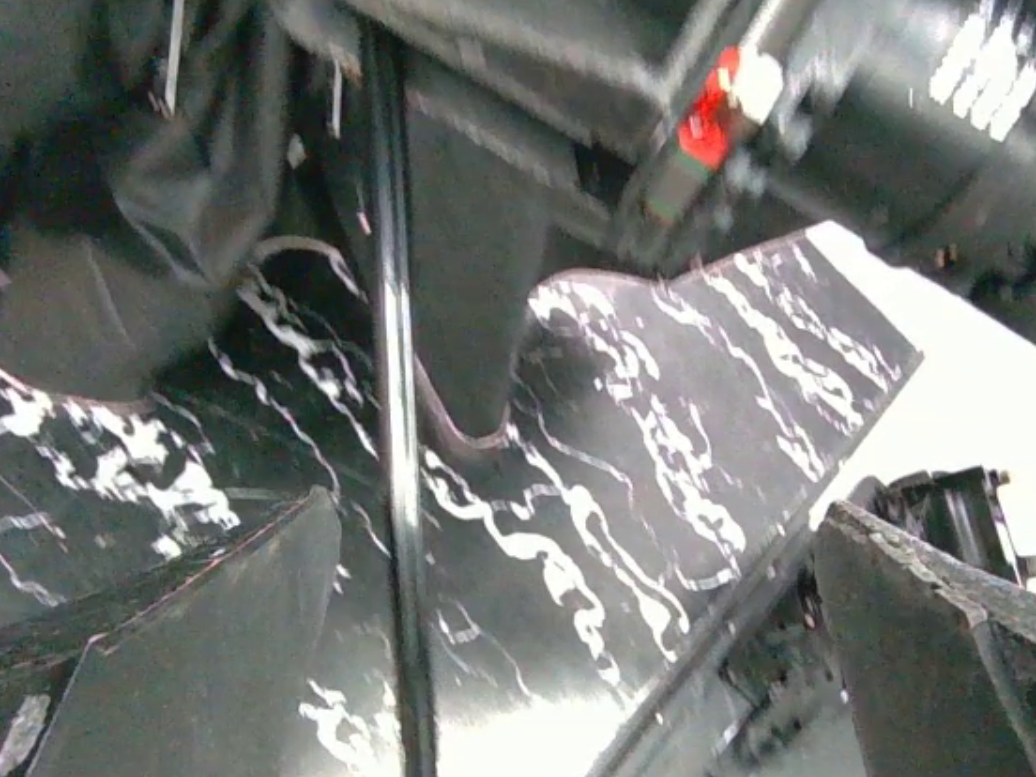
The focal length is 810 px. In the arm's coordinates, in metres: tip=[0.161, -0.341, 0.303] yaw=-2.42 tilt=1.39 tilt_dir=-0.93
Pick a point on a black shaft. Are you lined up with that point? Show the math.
Black shaft: at (383, 64)
Where the gripper would land if lowered straight down: (334, 724)
Offset right in the picture ≈ -0.047 m (as if seen from straight overhead; perspective puts the point's pixel right of the landing spot)
Offset up in the picture ≈ 0.083 m
Picture right, in the arm's axes = (cos(yaw), sin(yaw)) = (cos(-2.42), sin(-2.42)) = (-0.751, -0.661)
Picture up, in the arm's axes = (-sin(yaw), cos(yaw)) = (0.661, -0.751)
Move = offset right · picture right + offset up · picture up = -0.047 · (-0.751, -0.661) + 0.083 · (0.661, -0.751) = (0.090, -0.031) m
Target = tip + move = (0.161, -0.341) + (0.090, -0.031) = (0.251, -0.372) m
Distance to move = √(0.090² + (-0.031)²) = 0.095 m
Lined up (within 0.02 m)? 0.095 ≥ 0.02, so no
